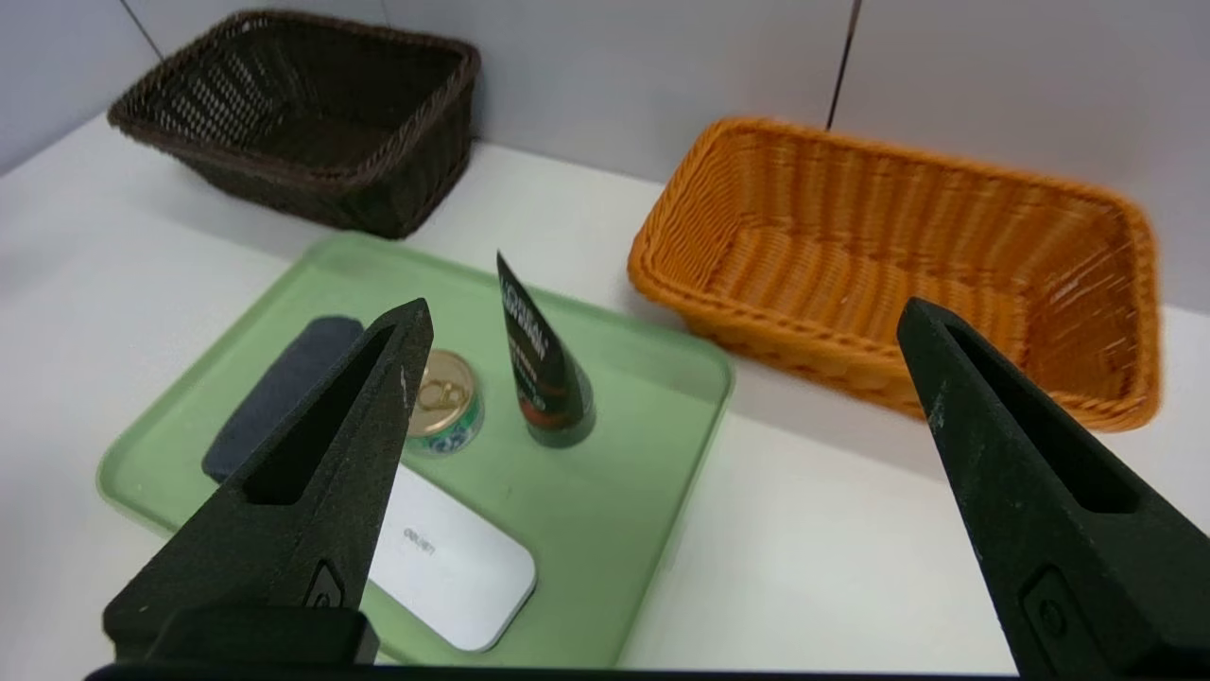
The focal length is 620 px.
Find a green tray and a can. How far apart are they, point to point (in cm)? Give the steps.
Green tray: at (586, 499), depth: about 38.5 cm
Can: at (447, 412), depth: about 38.9 cm
Gap across the image: about 10.3 cm
Depth gap = 38.9 - 38.5 = 0.4 cm
Total distance = sqrt(gap across the image^2 + depth gap^2) = sqrt(10.3^2 + 0.4^2) = 10.3 cm
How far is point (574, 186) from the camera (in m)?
0.58
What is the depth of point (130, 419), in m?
0.45
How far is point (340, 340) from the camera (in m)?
0.41
